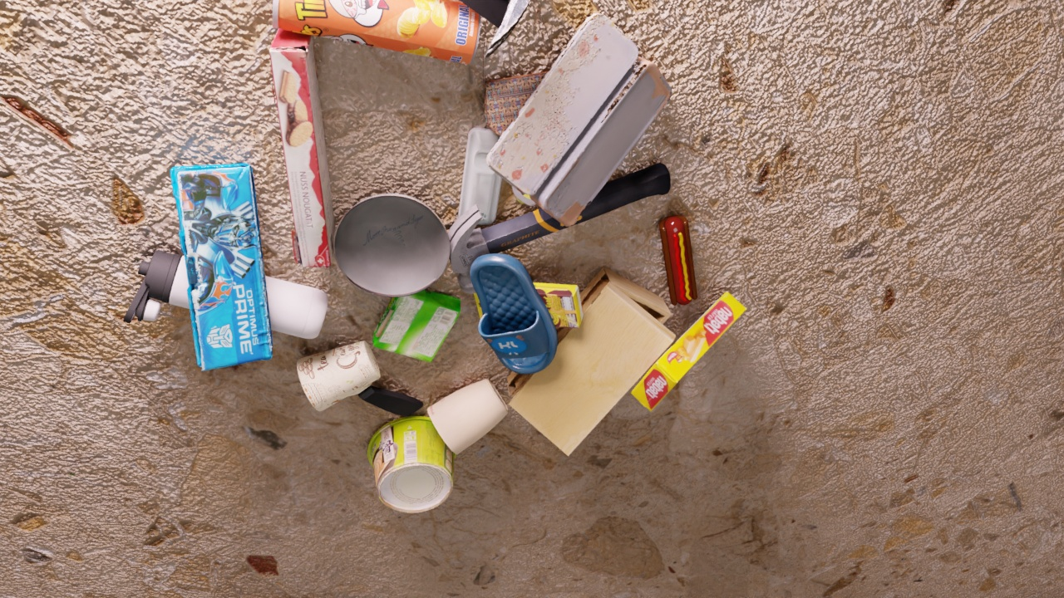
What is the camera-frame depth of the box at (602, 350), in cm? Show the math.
Edge pixels: (649, 291), (533, 427)
Physical span across the line of sight ≈ 26.7 cm
Span in the image = √((649 - 533)² + (427 - 291)²) = 179 px
Focal length ≈ 760 px
Distance = focal length × physical span / span in the image = 760 × 26.7 / 179 = 113.4 cm
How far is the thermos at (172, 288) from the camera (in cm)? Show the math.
Edge pixels: (140, 285), (328, 304)
Physical span across the line of sight ≈ 24.4 cm
Span in the image = √((328 - 140)² + (304 - 285)²) = 189 px
Distance = focal length × physical span / span in the image = 760 × 24.4 / 189 = 98.1 cm
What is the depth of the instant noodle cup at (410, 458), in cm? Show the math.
Edge pixels: (410, 416), (410, 513)
Physical span across the line of sight ≈ 15.6 cm
Span in the image = 513 - 416 = 97 px
Distance = focal length × physical span / span in the image = 760 × 15.6 / 97 = 122.2 cm
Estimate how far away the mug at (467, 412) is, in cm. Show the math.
Edge pixels: (437, 433), (498, 393)
Physical span across the line of sight ≈ 11.3 cm
Span in the image = √((498 - 437)² + (433 - 393)²) = 73 px
Distance = focal length × physical span / span in the image = 760 × 11.3 / 73 = 117.6 cm
